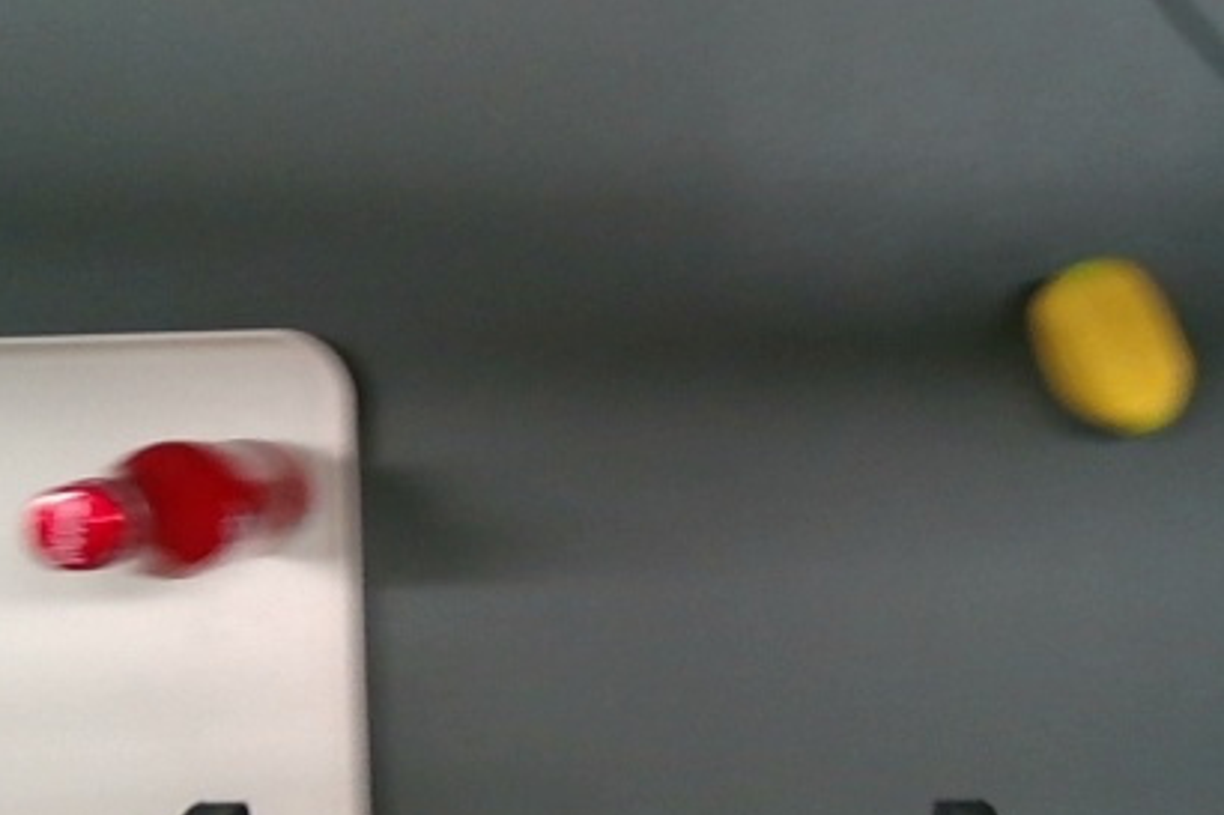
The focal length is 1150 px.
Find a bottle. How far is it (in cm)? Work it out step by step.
Position in the image: (177, 503)
Edges: (167, 443), (167, 571)
Size in pixels = 571 − 443 = 128 px
Real size ≈ 4.7 cm
Distance = focal length × real size / size in pixels = 1150 × 4.7 / 128 = 42.2 cm
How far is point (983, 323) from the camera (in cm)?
55.1
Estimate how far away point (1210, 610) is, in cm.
55.5
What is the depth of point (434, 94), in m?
0.539
